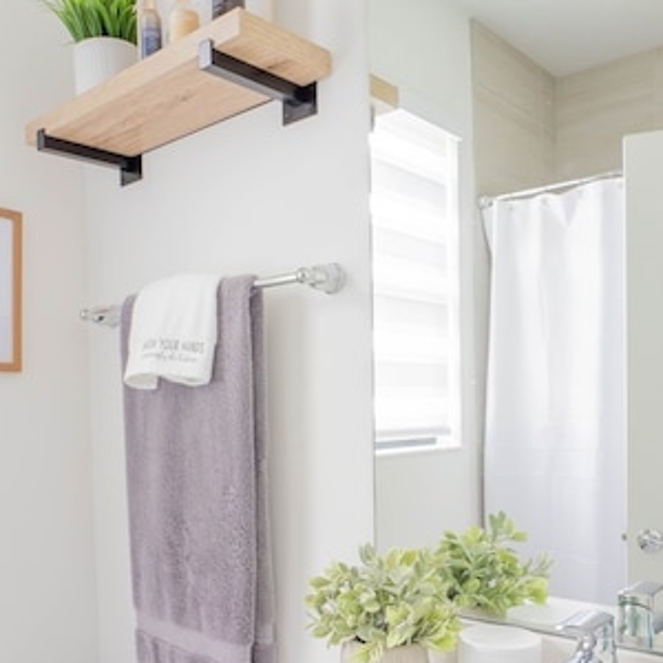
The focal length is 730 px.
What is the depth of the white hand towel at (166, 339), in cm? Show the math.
Edge pixels: (183, 273), (184, 385)
Actual size ≈ 19.0 cm
Size in pixels = √((184 − 183)² + (385 − 273)²) = 112 px
Distance from the camera = focal length × actual size ÷ size in pixels = 730 × 19.0 ÷ 112 = 123.8 cm
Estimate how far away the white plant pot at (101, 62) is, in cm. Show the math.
Edge pixels: (73, 76), (136, 46)
Actual size ≈ 12.3 cm
Size in pixels = √((136 − 73)² + (76 − 46)²) = 70 px
Distance from the camera = focal length × actual size ÷ size in pixels = 730 × 12.3 ÷ 70 = 128.3 cm
